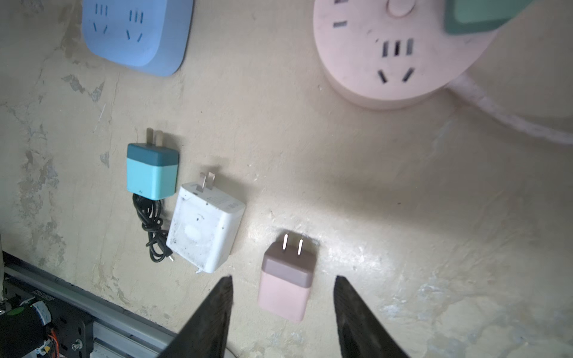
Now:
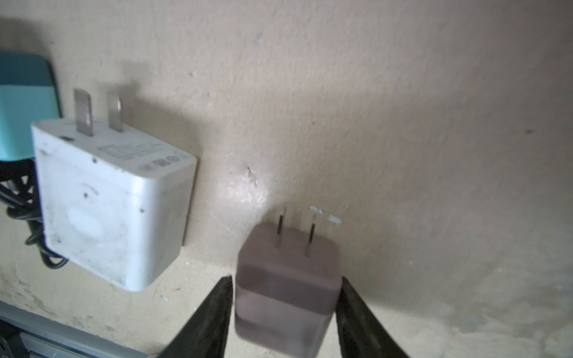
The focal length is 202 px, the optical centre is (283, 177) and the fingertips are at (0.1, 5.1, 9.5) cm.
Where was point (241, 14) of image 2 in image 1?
[273, 144]
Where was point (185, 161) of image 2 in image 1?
[240, 206]
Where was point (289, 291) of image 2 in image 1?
[287, 274]
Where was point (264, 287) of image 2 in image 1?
[275, 272]
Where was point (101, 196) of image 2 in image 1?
[204, 220]
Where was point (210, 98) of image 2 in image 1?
[256, 176]
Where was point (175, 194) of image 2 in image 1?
[235, 222]
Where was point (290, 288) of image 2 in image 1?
[287, 273]
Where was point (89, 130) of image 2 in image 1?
[202, 189]
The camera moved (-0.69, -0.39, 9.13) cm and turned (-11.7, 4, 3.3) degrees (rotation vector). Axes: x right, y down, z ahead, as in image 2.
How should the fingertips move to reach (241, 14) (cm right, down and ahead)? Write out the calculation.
Same point in image 1: (273, 144)
Lens distortion: small
With the camera's turn undone = (273, 144) rotated by (11.7, -4, -3.3) degrees = (255, 100)
Parallax in y = 100 - 14 = 86 px
Pixels from centre = 100 - 177 = -77 px
Depth = (focal length × move down - pixels from centre × move ahead) / parallax = (202 × (-0.39) - (-77) × 9.13) / 86 = (-78.78 - (-703.01)) / 86 = 624.23 / 86 = 7.3 cm
Right of the camera ≈ -1.5 cm
Down from the camera ≈ -5.5 cm
Offset = (right, down, depth) - fingertips = (-1.5, -5.5, 7.3) - (0.1, 5.1, 9.5) = (-1.6, -10.6, -2.2) cm
Between the fingers? no
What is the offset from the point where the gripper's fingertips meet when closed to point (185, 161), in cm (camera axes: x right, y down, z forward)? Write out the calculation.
Same point in image 1: (240, 206)
Lens distortion: small
With the camera's turn undone = (240, 206) rotated by (11.7, -4, -3.3) degrees = (226, 168)
Parallax in x = 226 - 185 = 41 px
Pixels from centre = 226 - 283 = -57 px
Depth = (focal length × move right - pixels from centre × move ahead) / parallax = (202 × (-0.69) - (-57) × 9.13) / 41 = (-139.38 - (-520.41)) / 41 = 381.03 / 41 = 9.3 cm
Right of the camera = (x - centre x) × depth / focal length = (185 - 283) × 9.3 / 202 = -4.5 cm
Down from the camera = (y - centre y) × depth / focal length = (161 - 177) × 9.3 / 202 = -0.7 cm
Offset = (right, down, depth) - fingertips = (-4.5, -0.7, 9.3) - (0.1, 5.1, 9.5) = (-4.6, -5.8, -0.2) cm
Between the fingers? no
